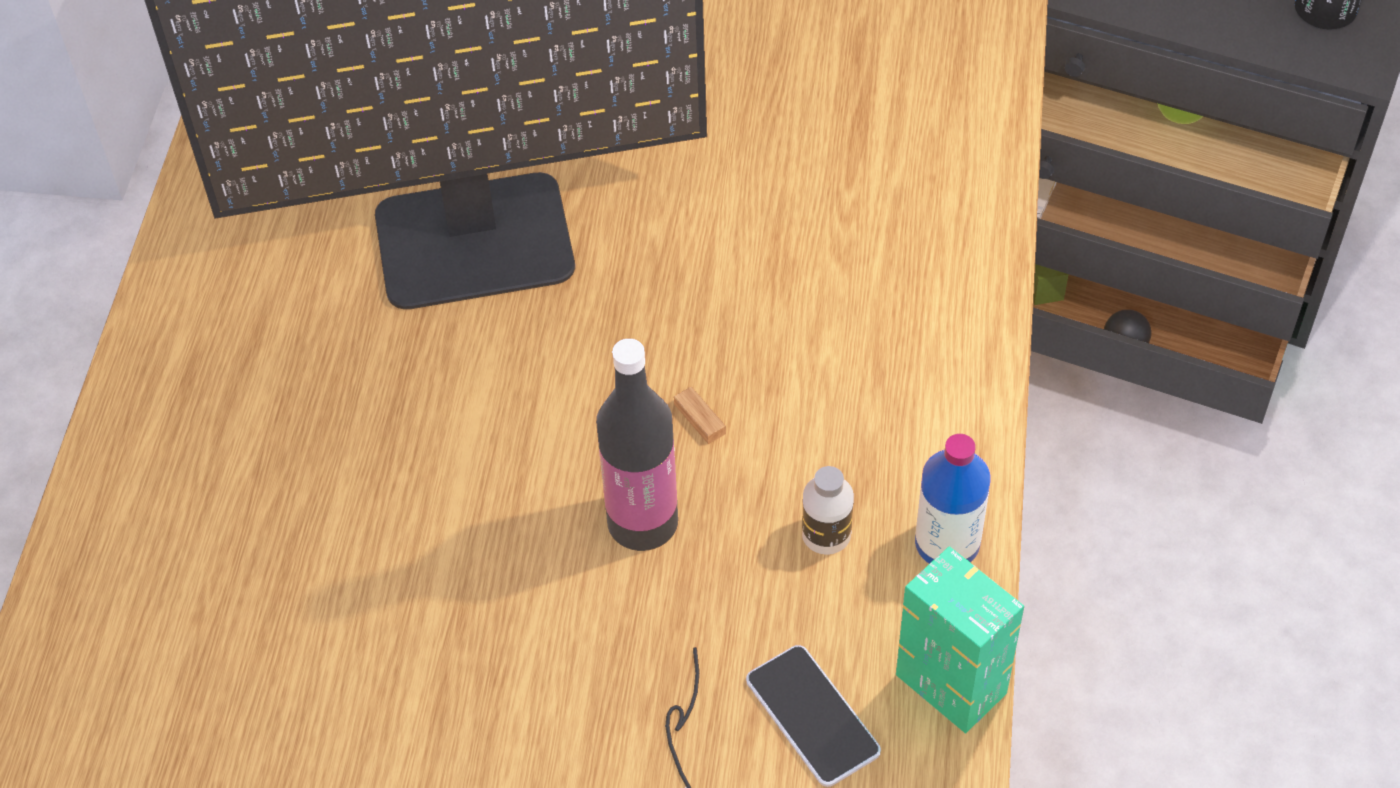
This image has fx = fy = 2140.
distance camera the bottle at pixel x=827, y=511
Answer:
2.19 m
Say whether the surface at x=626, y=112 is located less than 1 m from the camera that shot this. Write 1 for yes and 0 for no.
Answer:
0
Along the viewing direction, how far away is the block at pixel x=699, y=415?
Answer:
2.33 m
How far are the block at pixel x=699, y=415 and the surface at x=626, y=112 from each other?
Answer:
0.35 m
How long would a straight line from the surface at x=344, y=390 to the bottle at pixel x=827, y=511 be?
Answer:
0.58 m
